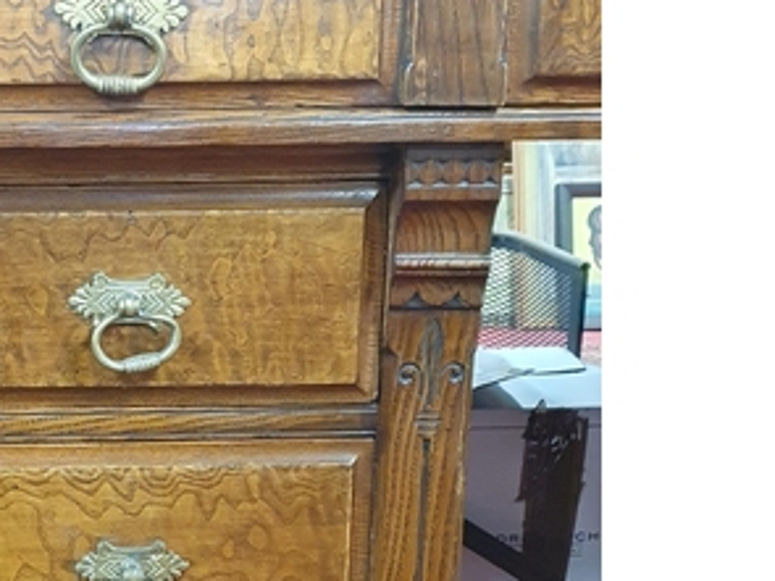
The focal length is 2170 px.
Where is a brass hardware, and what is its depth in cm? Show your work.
Position in the image: (119, 22)
Edges: (74, 38), (185, 14)
Size in the image = sqrt((185 - 74)^2 + (38 - 14)^2) = 114 px
Actual size ≈ 6.7 cm
Distance from the camera = focal length * actual size / size in the image = 2170 * 6.7 / 114 = 127.5 cm
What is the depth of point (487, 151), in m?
1.325
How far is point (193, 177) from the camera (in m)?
1.339
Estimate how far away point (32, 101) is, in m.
1.308
